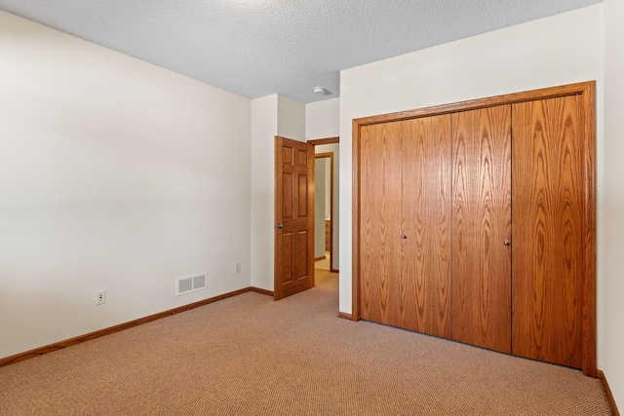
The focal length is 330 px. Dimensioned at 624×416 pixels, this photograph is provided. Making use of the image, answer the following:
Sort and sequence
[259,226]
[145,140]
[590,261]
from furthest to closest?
[259,226] > [145,140] > [590,261]

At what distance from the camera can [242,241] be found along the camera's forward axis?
431 cm

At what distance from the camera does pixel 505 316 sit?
8.39 ft

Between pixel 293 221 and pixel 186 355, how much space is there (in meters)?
2.16

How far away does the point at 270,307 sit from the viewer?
3.74 metres

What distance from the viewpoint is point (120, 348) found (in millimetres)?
2652

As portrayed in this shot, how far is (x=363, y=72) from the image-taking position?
3254mm

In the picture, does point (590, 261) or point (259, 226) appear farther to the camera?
point (259, 226)

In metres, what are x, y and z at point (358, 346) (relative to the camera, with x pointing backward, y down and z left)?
(-2.70, 1.14, -0.38)

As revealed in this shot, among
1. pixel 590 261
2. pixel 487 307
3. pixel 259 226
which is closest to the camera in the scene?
pixel 590 261

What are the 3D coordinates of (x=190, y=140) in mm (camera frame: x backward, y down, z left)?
(-3656, -749, 1352)

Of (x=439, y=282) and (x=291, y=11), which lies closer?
(x=291, y=11)

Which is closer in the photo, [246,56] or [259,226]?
[246,56]

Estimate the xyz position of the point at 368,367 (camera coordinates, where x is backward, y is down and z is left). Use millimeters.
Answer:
(-2342, 1141, -400)

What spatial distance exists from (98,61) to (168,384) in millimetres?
2700

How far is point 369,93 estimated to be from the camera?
322 centimetres

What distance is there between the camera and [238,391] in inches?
80.7

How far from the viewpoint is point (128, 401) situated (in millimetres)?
1943

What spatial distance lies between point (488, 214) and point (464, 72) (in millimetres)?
1196

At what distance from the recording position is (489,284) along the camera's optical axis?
263 centimetres

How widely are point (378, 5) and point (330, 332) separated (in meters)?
2.66

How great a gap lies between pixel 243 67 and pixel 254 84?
48 cm

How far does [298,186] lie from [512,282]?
2.71 m
